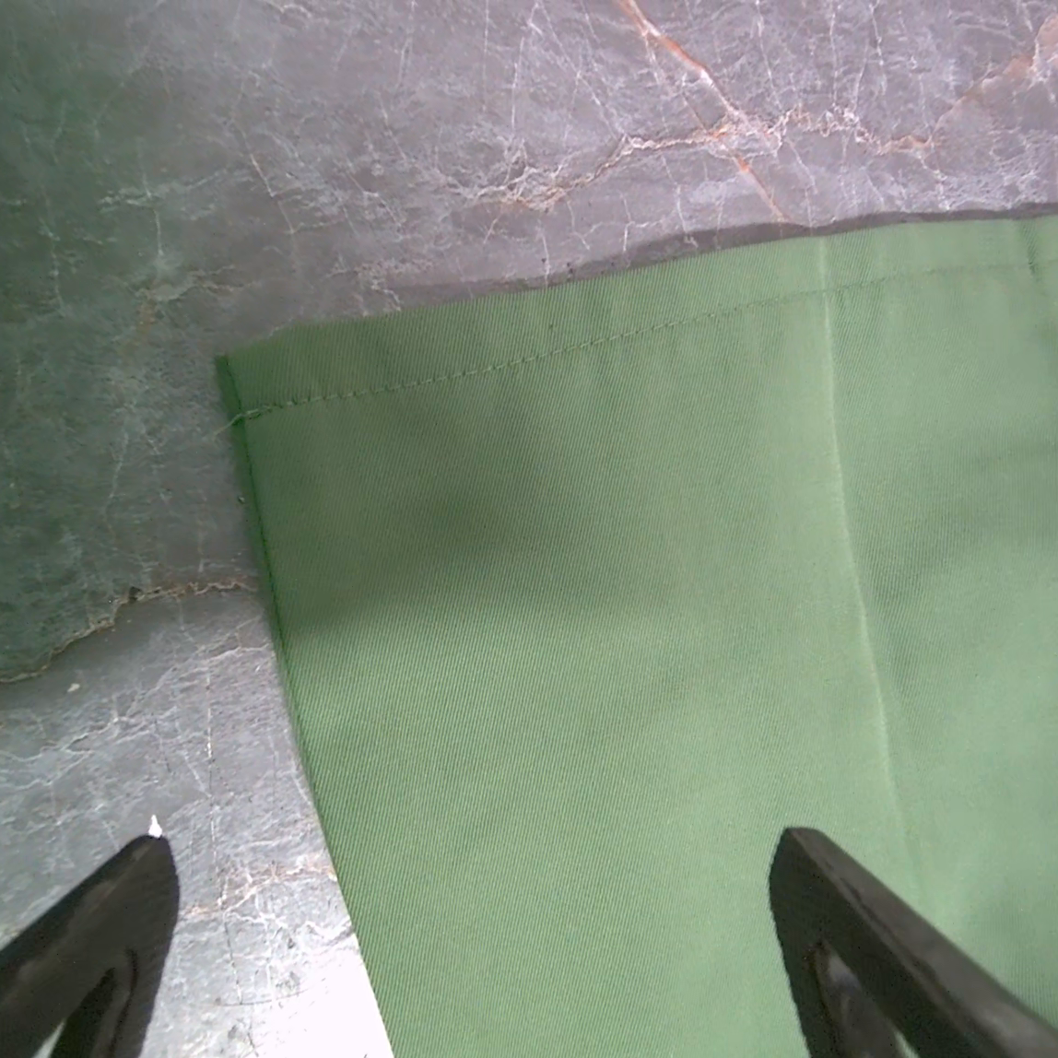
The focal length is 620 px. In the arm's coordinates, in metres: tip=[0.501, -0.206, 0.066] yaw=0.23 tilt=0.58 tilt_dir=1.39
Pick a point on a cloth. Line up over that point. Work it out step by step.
Cloth: at (741, 621)
Spot straight below the gripper: (423, 779)
Error right in the picture ≈ 0.082 m
Error up in the picture ≈ 0.032 m
Picture right, in the arm's axes = (cos(yaw), sin(yaw)) = (cos(0.23), sin(0.23)) = (0.974, 0.228)
Picture up, in the arm's axes = (-sin(yaw), cos(yaw)) = (-0.228, 0.974)
Move = error right * picture right + error up * picture up = 0.082 * (0.974, 0.228) + 0.032 * (-0.228, 0.974) = (0.073, 0.050) m
New position = tip + move = (0.501, -0.206) + (0.073, 0.050) = (0.574, -0.156) m
Length of the move = sqrt(0.073^2 + 0.050^2) = 0.088 m
Lined up before moving (within 0.02 m)? 0.088 >= 0.02, so no
